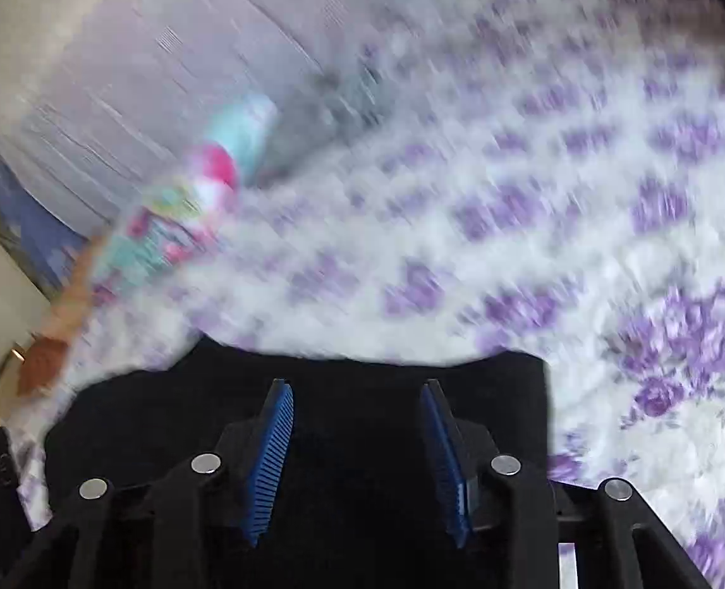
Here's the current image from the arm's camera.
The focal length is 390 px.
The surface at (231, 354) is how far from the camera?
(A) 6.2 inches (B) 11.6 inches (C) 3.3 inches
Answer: (B) 11.6 inches
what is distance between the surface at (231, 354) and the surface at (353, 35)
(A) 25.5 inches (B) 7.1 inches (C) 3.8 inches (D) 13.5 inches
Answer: (A) 25.5 inches
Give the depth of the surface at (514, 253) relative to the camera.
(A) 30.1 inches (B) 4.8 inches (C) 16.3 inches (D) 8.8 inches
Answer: (D) 8.8 inches
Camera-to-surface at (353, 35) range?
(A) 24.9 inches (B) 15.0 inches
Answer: (A) 24.9 inches
